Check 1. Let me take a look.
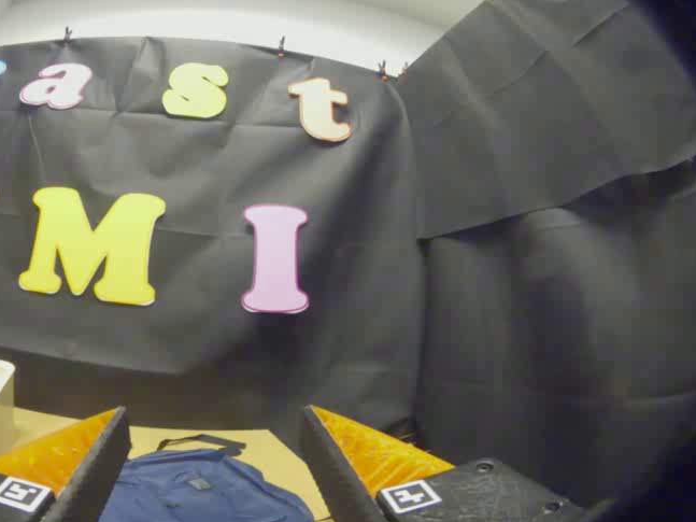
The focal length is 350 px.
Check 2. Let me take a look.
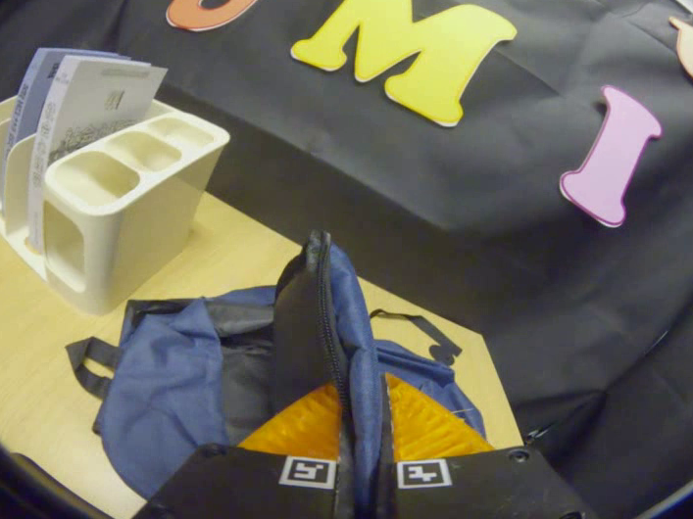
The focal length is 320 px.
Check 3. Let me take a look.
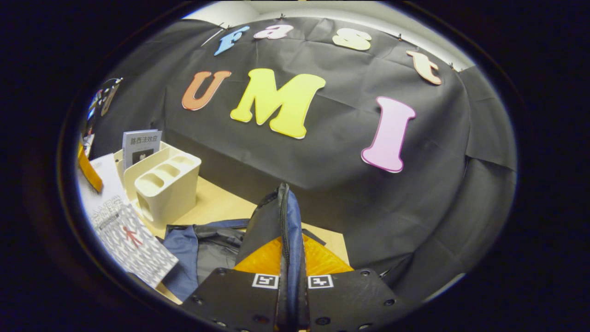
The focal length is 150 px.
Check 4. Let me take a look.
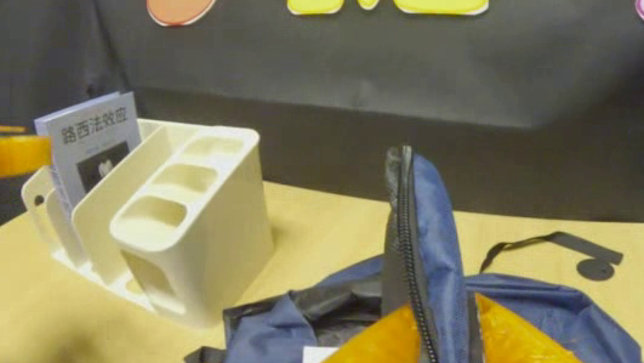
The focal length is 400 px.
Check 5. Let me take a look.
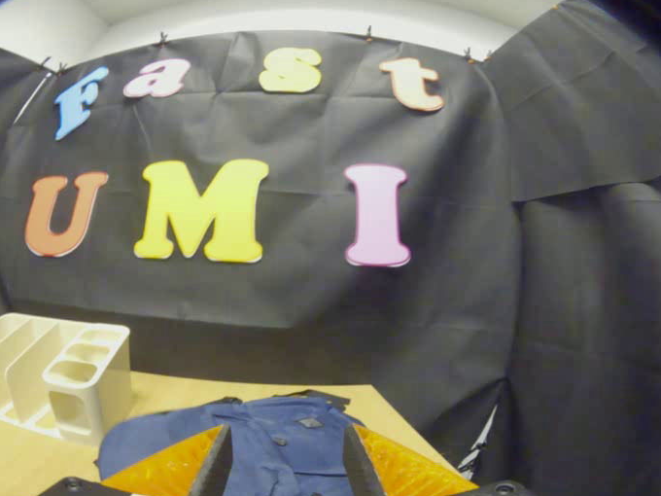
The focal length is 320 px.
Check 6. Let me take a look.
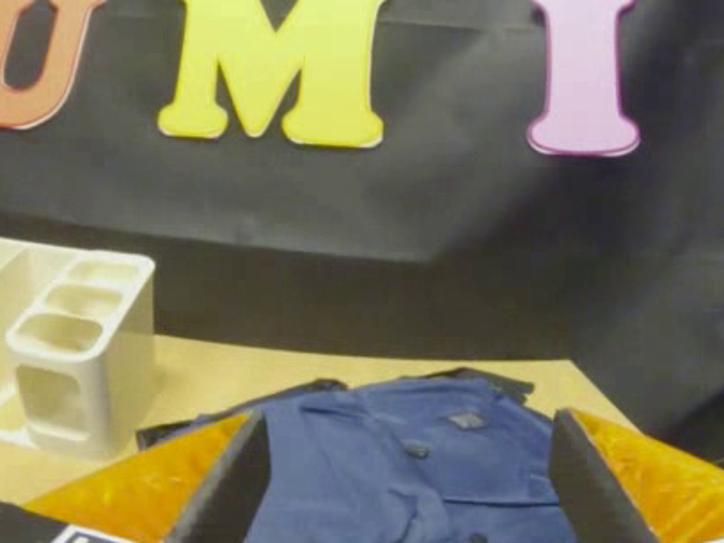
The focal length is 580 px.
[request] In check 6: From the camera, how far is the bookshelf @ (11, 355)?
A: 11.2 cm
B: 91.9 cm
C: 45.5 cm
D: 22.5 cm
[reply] C
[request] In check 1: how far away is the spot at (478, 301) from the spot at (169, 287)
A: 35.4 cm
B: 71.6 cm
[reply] B
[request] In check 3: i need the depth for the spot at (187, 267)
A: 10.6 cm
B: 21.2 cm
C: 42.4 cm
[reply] B
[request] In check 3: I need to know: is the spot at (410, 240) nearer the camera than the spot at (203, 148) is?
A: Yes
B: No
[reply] A
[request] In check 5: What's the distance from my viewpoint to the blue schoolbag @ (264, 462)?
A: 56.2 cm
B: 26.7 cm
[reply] B
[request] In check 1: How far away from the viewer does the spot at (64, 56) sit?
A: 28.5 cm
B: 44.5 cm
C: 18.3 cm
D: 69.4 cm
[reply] D
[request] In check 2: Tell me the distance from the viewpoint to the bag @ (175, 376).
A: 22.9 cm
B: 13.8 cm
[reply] A
